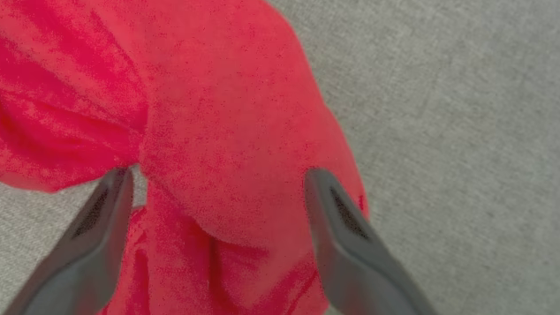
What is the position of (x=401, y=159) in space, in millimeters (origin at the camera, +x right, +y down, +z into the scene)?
(47, 1, 179)

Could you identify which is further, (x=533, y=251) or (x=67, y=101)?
(x=533, y=251)

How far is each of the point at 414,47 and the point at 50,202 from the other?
15.4 cm

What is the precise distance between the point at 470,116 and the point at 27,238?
0.591 ft

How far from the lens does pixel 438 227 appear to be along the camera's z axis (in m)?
0.18

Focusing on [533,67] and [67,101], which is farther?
[533,67]

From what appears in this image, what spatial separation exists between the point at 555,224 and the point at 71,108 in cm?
19.7

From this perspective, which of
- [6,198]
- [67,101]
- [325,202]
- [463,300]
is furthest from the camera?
[463,300]

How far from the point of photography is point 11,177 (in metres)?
0.12

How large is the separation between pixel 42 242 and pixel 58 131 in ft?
0.16

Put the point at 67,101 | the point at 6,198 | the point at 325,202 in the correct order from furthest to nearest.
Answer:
the point at 6,198, the point at 67,101, the point at 325,202

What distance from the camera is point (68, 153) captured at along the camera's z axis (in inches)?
4.95

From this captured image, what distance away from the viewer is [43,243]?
14.5 cm

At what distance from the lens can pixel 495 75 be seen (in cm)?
19.3

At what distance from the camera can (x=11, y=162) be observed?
11.8 cm

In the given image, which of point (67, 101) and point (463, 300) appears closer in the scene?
point (67, 101)

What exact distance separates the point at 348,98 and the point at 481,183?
0.217 ft

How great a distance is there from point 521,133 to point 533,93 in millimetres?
19

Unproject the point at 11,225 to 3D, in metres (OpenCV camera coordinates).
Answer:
(-0.097, 0.025, 0.142)

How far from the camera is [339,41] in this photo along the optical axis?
175mm

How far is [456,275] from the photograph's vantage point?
7.24 inches

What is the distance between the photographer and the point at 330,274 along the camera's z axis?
87mm

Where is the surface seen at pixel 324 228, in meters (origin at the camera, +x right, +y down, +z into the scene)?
(0.009, 0.014, 0.089)
